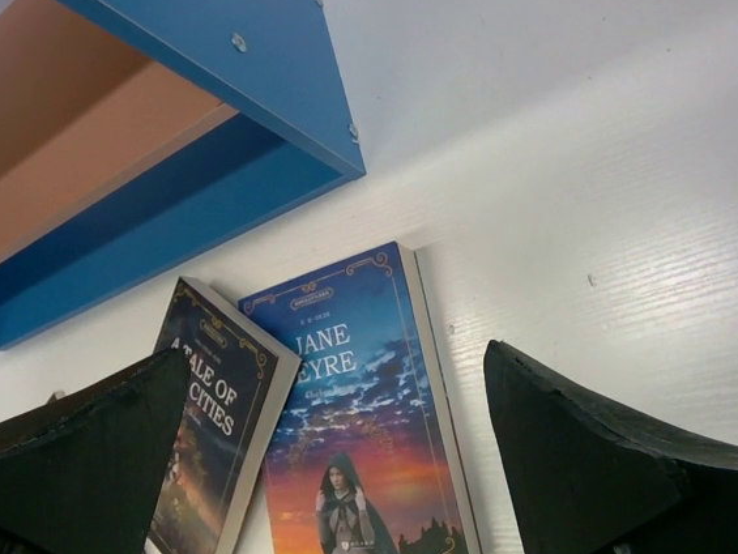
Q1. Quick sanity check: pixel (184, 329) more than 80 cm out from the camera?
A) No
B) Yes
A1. A

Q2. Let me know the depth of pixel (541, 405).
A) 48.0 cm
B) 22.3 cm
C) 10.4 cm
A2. C

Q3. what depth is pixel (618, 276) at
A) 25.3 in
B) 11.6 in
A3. B

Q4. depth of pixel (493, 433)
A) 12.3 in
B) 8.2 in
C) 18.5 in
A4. A

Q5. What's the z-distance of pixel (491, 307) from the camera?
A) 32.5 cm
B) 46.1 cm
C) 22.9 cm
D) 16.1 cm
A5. A

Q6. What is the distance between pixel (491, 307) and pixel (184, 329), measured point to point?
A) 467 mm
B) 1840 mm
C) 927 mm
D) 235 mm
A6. D

